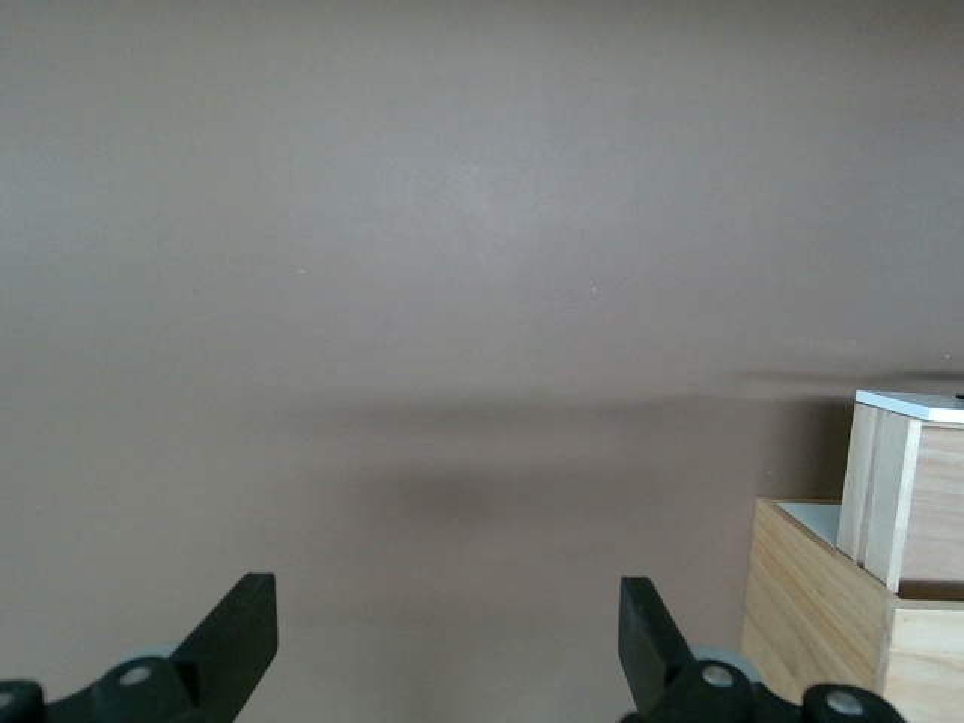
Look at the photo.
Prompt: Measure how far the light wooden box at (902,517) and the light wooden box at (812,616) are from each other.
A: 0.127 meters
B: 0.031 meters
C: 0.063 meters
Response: A

